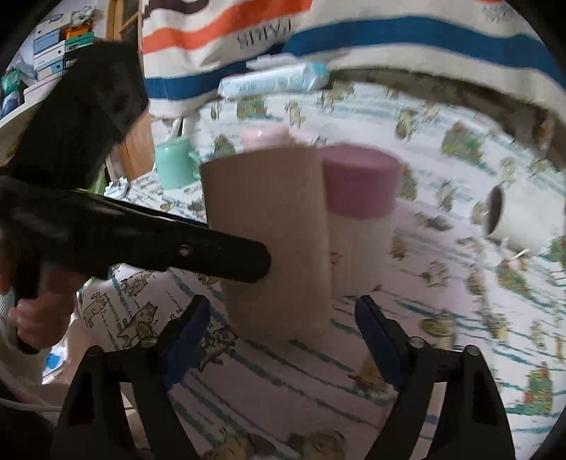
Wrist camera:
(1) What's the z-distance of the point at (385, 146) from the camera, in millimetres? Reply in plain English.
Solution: The camera is separated from the point at (385, 146) by 299 millimetres.
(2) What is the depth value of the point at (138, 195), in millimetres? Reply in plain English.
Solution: The distance between the lens and the point at (138, 195) is 379 millimetres.
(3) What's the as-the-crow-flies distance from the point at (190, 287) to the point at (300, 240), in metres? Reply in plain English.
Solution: Going straight from the point at (190, 287) to the point at (300, 240) covers 0.130 metres.
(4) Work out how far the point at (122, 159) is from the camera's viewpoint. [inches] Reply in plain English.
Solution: The distance between the lens and the point at (122, 159) is 42.6 inches.
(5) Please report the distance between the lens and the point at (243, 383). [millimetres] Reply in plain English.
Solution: The estimated depth of the point at (243, 383) from the camera is 116 millimetres.
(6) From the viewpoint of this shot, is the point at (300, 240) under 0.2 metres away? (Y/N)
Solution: Y.
